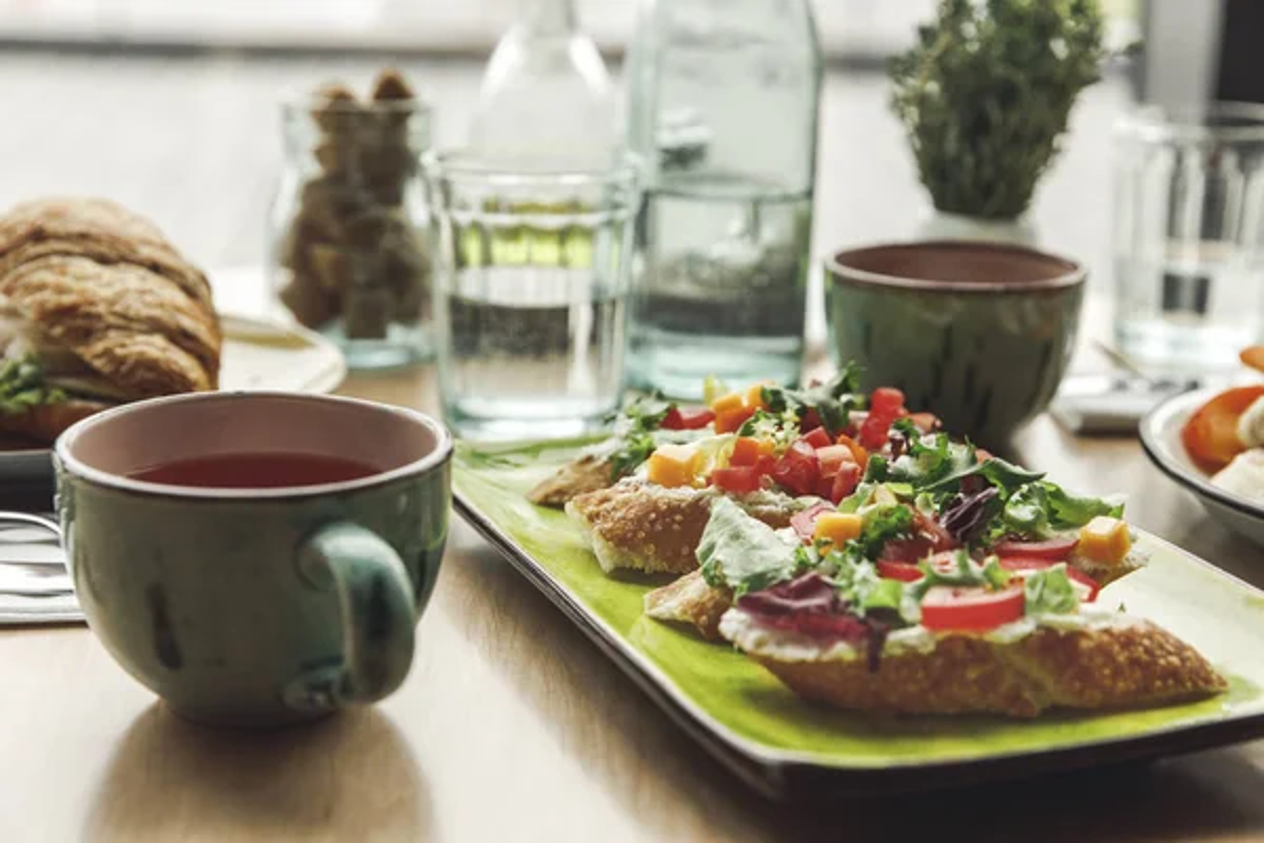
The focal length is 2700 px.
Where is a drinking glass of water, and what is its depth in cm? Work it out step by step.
Position in the image: (529, 293)
Edges: (529, 437), (531, 167)
Span in the image = sqrt((531 - 529)**2 + (437 - 167)**2) = 270 px
Actual span ~ 9.6 cm
Distance = focal length * actual span / span in the image = 2700 * 9.6 / 270 = 96.0 cm
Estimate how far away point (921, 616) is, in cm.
67.4
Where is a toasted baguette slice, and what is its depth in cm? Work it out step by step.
Position in the image: (991, 669)
Edges: (721, 631), (1227, 685)
Span in the image = sqrt((1227 - 721)**2 + (685 - 631)**2) = 509 px
Actual span ~ 12.7 cm
Distance = focal length * actual span / span in the image = 2700 * 12.7 / 509 = 67.4 cm
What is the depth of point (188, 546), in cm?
65.7
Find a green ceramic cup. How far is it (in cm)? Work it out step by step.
Position in the image: (258, 553)
Edges: (64, 536), (439, 561)
Span in the image = sqrt((439 - 64)**2 + (561 - 536)**2) = 376 px
Actual span ~ 9.2 cm
Distance = focal length * actual span / span in the image = 2700 * 9.2 / 376 = 66.1 cm
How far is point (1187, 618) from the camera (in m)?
0.738
